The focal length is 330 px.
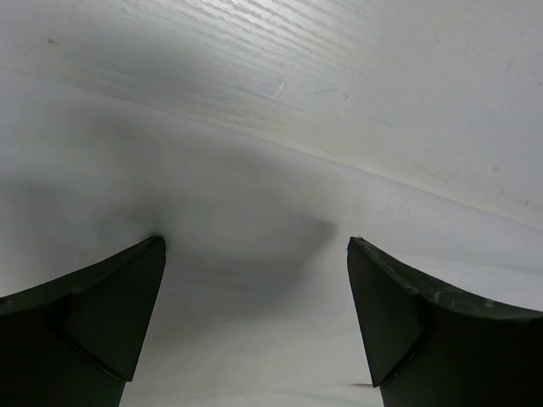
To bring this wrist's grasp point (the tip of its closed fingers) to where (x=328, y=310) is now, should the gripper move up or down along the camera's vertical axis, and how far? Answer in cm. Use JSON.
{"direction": "down", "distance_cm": 4.3}

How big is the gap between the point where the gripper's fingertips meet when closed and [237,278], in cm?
2.7

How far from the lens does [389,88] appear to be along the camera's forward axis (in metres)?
0.14

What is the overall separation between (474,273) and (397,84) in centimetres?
13.9

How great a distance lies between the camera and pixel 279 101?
0.13 m

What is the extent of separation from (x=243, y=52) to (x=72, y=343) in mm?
108

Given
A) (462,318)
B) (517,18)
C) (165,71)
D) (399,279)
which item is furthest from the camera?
(517,18)

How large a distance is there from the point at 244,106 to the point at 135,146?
45 millimetres

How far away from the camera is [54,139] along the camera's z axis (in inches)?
4.72

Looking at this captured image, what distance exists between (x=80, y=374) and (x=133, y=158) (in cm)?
7.7

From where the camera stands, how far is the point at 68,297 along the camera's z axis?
81 millimetres

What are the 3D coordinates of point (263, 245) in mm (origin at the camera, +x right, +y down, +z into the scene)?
(-1, 19, 162)

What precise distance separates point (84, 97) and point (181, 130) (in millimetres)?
35

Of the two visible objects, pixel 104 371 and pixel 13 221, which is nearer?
pixel 104 371

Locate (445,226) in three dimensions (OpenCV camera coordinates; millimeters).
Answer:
(101, 11, 186)

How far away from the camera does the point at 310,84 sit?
134 mm

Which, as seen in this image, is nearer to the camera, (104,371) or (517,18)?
(104,371)

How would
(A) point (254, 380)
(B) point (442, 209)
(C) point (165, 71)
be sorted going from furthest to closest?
(A) point (254, 380) > (B) point (442, 209) > (C) point (165, 71)

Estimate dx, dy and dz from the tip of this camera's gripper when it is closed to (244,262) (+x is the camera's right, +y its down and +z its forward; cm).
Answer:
(-0.5, 1.0, 1.4)

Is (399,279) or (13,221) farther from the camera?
(13,221)

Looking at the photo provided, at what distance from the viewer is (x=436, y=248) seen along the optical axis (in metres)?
0.19

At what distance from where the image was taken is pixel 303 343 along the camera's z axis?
0.654ft

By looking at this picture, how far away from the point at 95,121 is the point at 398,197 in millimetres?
141

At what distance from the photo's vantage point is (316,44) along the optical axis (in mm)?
128

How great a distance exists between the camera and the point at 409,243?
0.18m

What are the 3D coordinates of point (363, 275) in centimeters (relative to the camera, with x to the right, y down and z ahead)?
(3.6, 2.6, 12.3)

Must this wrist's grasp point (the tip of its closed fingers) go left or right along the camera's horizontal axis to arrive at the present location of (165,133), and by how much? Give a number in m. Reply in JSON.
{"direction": "left", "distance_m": 0.033}
